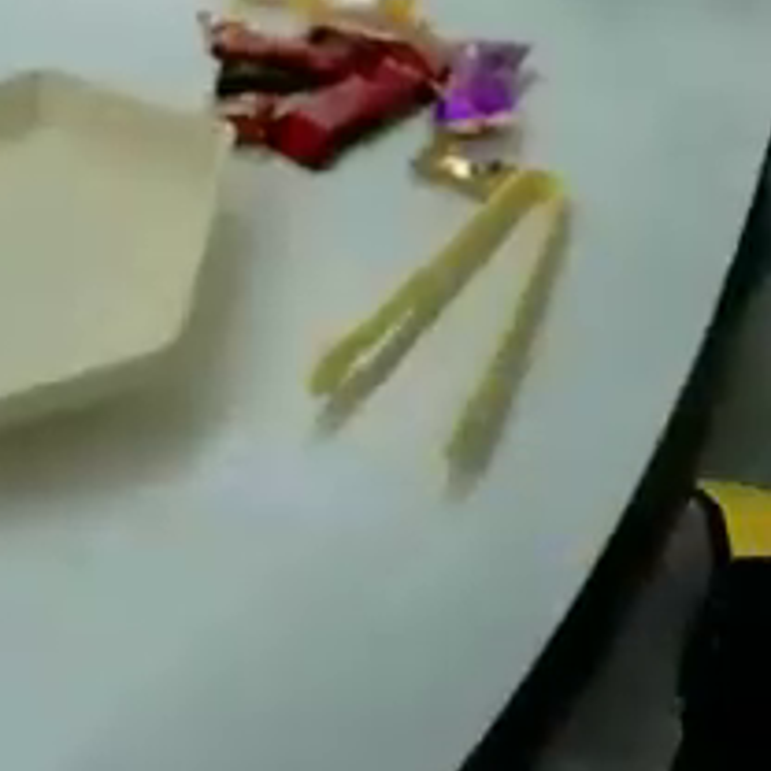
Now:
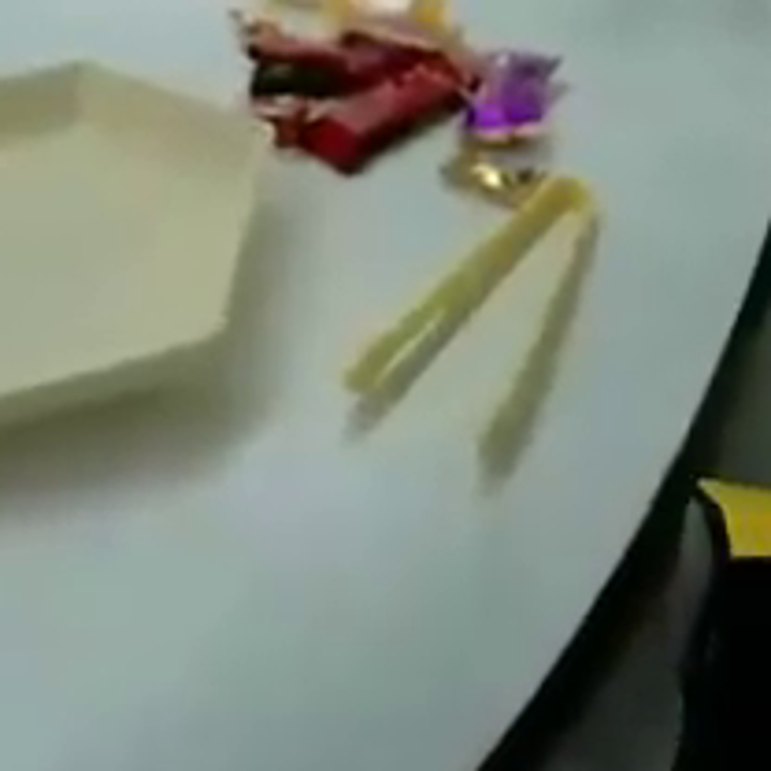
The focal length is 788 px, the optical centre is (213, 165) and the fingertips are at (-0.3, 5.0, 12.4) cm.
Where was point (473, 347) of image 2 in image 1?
[444, 344]
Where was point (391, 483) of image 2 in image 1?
[361, 484]
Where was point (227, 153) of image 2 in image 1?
[190, 155]
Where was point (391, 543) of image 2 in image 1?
[361, 546]
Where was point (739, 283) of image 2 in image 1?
[719, 268]
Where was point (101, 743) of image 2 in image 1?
[78, 752]
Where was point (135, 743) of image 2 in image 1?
[111, 752]
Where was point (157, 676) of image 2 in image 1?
[130, 685]
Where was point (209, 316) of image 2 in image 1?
[168, 324]
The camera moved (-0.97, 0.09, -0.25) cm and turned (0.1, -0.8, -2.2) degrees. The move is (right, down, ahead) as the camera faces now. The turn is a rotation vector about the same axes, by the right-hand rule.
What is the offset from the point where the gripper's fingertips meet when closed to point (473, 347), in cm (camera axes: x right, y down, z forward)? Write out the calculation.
Match in image 1: (444, 344)
Lens distortion: too large to triangulate
Depth by eye ≈ 24.9 cm
Right of the camera ≈ 8.7 cm
Down from the camera ≈ 6.1 cm
From the fingertips = (right, down, depth) - fingertips = (8.7, 6.1, 24.9) - (-0.3, 5.0, 12.4) = (9.0, 1.1, 12.5) cm
Between the fingers? no
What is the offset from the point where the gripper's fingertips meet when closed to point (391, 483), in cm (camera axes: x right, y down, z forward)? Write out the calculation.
Match in image 1: (361, 484)
Lens distortion: too large to triangulate
Depth by eye ≈ 20.8 cm
Right of the camera ≈ 5.1 cm
Down from the camera ≈ 9.1 cm
From the fingertips = (right, down, depth) - fingertips = (5.1, 9.1, 20.8) - (-0.3, 5.0, 12.4) = (5.4, 4.1, 8.4) cm
Between the fingers? no
